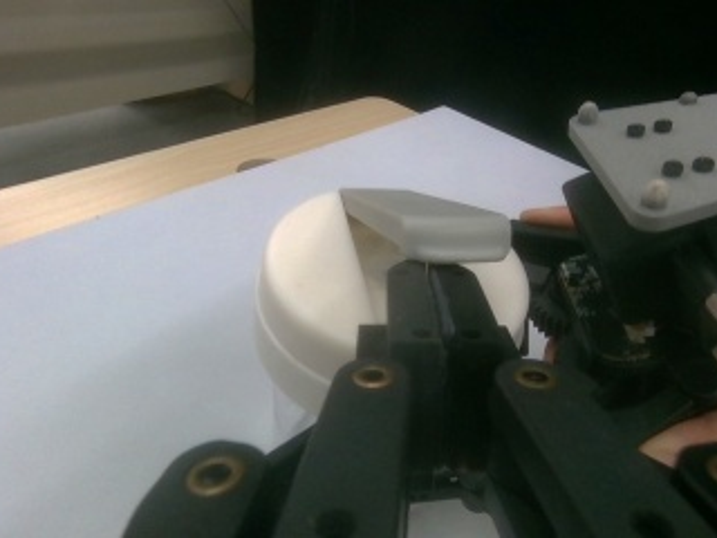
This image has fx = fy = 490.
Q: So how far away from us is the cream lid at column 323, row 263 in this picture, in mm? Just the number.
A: 125
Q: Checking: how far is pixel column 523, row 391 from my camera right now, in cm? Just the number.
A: 6.8
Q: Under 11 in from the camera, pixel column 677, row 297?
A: yes
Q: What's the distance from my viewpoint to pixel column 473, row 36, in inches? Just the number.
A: 37.9
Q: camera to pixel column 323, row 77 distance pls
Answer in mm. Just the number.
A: 1373
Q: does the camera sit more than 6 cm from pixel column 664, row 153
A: yes
